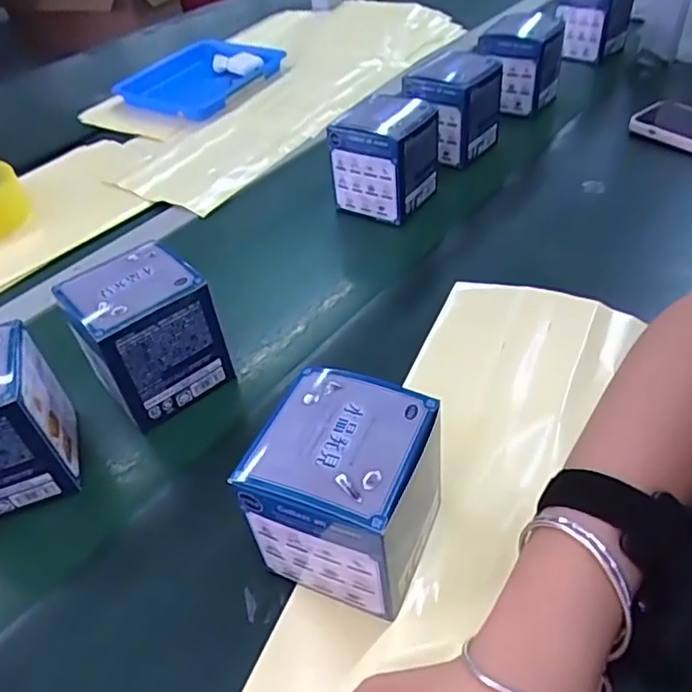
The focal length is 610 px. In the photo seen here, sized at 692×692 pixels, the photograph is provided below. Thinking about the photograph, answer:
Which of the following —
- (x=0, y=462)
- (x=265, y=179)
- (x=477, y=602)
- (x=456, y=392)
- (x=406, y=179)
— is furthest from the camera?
(x=265, y=179)

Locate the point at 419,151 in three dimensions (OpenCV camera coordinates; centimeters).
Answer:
(6.9, -18.2, 56.8)

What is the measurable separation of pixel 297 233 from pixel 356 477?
1.383 ft

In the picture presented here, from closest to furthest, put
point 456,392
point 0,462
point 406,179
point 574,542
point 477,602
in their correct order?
point 574,542
point 477,602
point 0,462
point 456,392
point 406,179

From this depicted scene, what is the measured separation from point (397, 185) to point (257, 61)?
1.485 feet

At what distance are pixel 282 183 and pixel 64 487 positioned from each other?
0.38 m

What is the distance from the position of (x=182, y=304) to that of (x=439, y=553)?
0.23 metres

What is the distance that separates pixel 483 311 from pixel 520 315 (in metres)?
0.03

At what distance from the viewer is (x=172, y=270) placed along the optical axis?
0.41 meters

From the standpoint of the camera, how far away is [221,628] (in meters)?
0.33

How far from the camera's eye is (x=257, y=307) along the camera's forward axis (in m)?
0.68

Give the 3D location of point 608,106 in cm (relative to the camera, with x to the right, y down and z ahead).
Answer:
(34.0, -31.0, 78.5)

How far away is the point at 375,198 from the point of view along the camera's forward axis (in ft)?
1.96

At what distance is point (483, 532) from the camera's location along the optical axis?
350 millimetres

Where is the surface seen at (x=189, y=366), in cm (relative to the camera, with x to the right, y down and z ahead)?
(-11.1, 1.4, 43.1)

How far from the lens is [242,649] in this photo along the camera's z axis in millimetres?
322

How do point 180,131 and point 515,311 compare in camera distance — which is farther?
point 180,131

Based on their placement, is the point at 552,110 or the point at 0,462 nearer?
the point at 0,462

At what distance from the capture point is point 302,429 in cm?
30.0

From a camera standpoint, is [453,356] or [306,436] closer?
[306,436]

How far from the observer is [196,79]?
937 mm

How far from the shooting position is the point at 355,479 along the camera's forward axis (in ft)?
0.91

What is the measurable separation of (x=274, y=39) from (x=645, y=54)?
2.003ft
